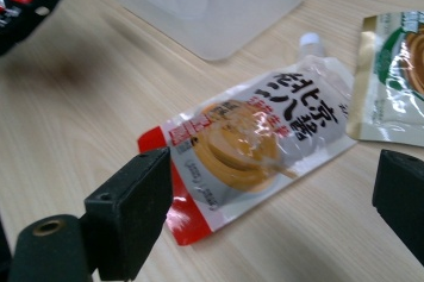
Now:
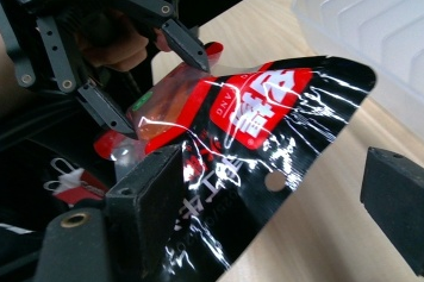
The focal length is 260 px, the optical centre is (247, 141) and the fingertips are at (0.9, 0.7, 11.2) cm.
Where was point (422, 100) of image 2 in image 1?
[164, 9]
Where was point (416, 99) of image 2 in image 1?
[162, 9]
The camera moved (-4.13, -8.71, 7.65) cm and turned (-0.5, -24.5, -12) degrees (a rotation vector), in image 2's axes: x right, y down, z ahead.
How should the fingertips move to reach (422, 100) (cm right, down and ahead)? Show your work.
In image 1: (164, 9)
Lens distortion: small
With the camera's turn undone = (164, 9) rotated by (0.5, 24.5, 12) degrees = (306, 6)
Shift in x = 306 − 422 = -116 px
Pixels from centre = 306 − 247 = 59 px
Depth = (focal length × move right − pixels from centre × move ahead) ÷ shift = (260 × (-4.13) − 59 × 7.65) ÷ (-116) = (-1073.8 − 451.35) ÷ (-116) = -1525.15 ÷ (-116) = 13.1 cm
Right of the camera = (x − centre x) × depth ÷ focal length = (422 − 247) × 13.1 ÷ 260 = 8.8 cm
Down from the camera = (y − centre y) × depth ÷ focal length = (100 − 141) × 13.1 ÷ 260 = -2.1 cm
Offset = (right, down, depth) − fingertips = (8.8, -2.1, 13.1) − (0.9, 0.7, 11.2) = (7.9, -2.8, 1.9) cm
Between the fingers? no
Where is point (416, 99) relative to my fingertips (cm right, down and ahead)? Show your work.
In image 1: (162, 9)
Lens distortion: small
With the camera's turn undone = (162, 9) rotated by (0.5, 24.5, 12) degrees = (304, 6)
Shift in x = 304 − 416 = -112 px
Pixels from centre = 304 − 247 = 57 px
Depth = (focal length × move right − pixels from centre × move ahead) ÷ shift = (260 × (-4.13) − 57 × 7.65) ÷ (-112) = (-1073.8 − 436.05) ÷ (-112) = -1509.85 ÷ (-112) = 13.5 cm
Right of the camera = (x − centre x) × depth ÷ focal length = (416 − 247) × 13.5 ÷ 260 = 8.8 cm
Down from the camera = (y − centre y) × depth ÷ focal length = (99 − 141) × 13.5 ÷ 260 = -2.2 cm
Offset = (right, down, depth) − fingertips = (8.8, -2.2, 13.5) − (0.9, 0.7, 11.2) = (7.9, -2.9, 2.3) cm
Between the fingers? no
